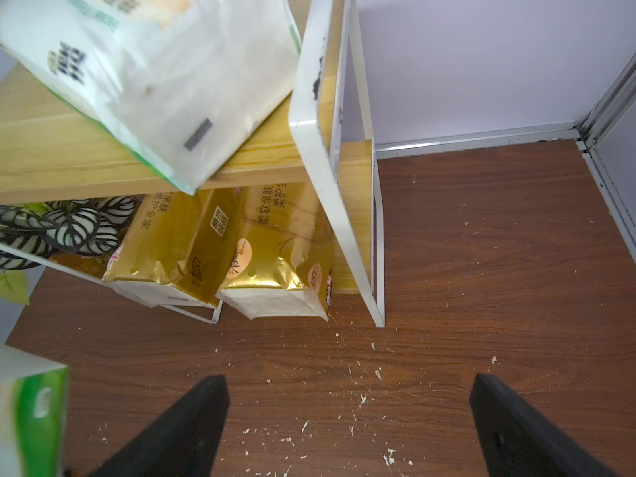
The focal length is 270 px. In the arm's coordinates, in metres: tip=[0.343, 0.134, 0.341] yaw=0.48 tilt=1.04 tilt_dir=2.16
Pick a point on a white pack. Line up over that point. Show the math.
White pack: pixel (179, 72)
Where the gripper would land: (381, 414)
Gap right in the image ≈ -0.045 m
Gap up in the image ≈ 0.089 m
Image right, in the arm's axes = (cos(yaw), sin(yaw)) = (cos(0.48), sin(0.48)) = (0.887, 0.462)
Image up, in the arm's axes = (-sin(yaw), cos(yaw)) = (-0.462, 0.887)
Move = gap right · image right + gap up · image up = -0.045 · (0.887, 0.462) + 0.089 · (-0.462, 0.887) = (-0.081, 0.058) m
Goal = tip + move = (0.343, 0.134) + (-0.081, 0.058) = (0.262, 0.192) m
Distance to move = √((-0.081)² + 0.058²) = 0.100 m
Lined up before the move (within 0.02 m)? 0.100 ≥ 0.02, so no
